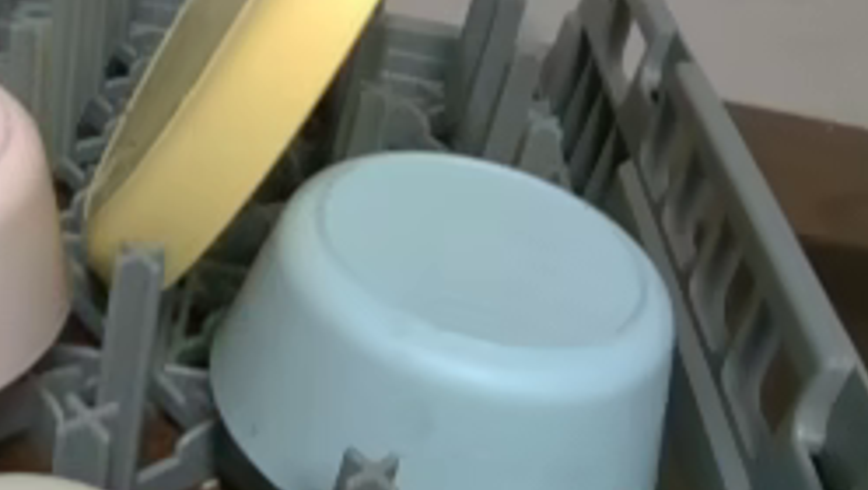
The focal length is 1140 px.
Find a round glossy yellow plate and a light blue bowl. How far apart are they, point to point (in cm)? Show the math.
Round glossy yellow plate: pixel (281, 1), depth ≈ 25.1 cm
Light blue bowl: pixel (442, 334), depth ≈ 24.1 cm
Offset in the image plane ≈ 8.0 cm
Depth offset = 25.1 − 24.1 = 1.0 cm
Straight-line distance = √(offset in the image plane² + depth offset²) = √(8.0² + 1.0²) = 8.1 cm
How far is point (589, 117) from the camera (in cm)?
49.2
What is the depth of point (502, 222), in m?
0.29
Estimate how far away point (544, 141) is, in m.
0.39
